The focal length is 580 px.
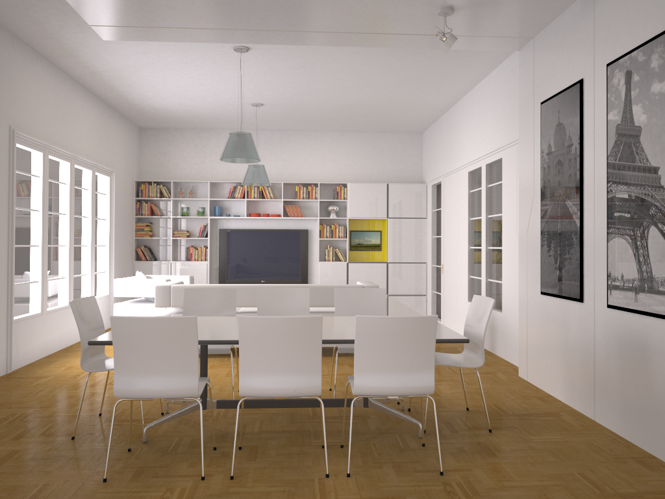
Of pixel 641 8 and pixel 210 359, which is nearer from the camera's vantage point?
pixel 641 8

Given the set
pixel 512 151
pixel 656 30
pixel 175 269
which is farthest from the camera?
pixel 175 269

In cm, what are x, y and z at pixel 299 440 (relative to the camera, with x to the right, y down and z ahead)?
(-23, 137, 390)

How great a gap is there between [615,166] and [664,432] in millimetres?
1778

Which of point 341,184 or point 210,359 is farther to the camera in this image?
point 341,184

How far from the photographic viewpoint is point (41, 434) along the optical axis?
13.1ft

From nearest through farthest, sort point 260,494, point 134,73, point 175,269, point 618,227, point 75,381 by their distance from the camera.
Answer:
point 260,494, point 618,227, point 75,381, point 134,73, point 175,269

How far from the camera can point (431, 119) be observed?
32.7 feet

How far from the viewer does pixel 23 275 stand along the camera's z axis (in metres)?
6.31

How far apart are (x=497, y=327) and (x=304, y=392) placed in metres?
4.25

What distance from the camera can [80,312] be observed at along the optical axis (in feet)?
13.5

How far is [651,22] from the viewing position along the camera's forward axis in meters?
3.70

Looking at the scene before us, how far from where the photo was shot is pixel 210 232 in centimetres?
1062

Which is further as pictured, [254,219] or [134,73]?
[254,219]

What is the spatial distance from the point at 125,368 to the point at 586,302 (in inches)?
134

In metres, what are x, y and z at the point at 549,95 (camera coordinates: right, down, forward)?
(1.95, -1.28, 5.18)

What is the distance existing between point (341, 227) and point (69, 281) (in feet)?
16.0

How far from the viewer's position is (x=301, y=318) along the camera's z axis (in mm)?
3211

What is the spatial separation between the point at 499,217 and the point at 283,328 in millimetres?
4525

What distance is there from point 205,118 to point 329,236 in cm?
303

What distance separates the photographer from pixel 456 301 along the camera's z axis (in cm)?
876

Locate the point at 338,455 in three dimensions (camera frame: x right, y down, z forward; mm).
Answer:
(39, 1372, 3630)

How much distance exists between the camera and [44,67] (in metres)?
6.69
